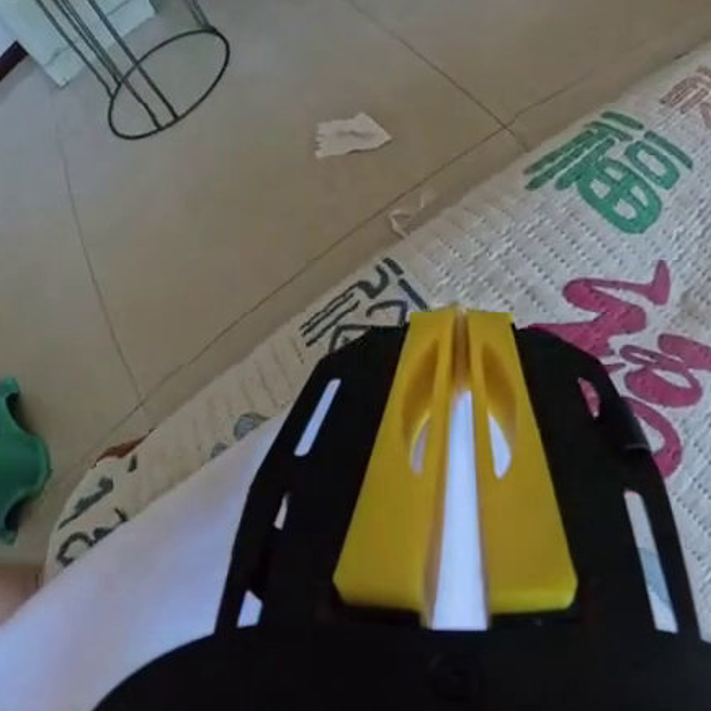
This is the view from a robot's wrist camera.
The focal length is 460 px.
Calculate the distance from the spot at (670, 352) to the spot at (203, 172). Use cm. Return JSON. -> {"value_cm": 97.1}
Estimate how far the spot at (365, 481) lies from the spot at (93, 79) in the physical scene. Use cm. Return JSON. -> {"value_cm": 164.8}
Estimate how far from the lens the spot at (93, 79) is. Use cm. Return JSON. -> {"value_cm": 119.7}
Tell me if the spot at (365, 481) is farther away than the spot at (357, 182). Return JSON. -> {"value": false}
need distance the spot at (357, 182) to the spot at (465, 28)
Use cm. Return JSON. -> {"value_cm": 49.1}
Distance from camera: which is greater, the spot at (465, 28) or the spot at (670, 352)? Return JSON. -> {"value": "spot at (465, 28)"}
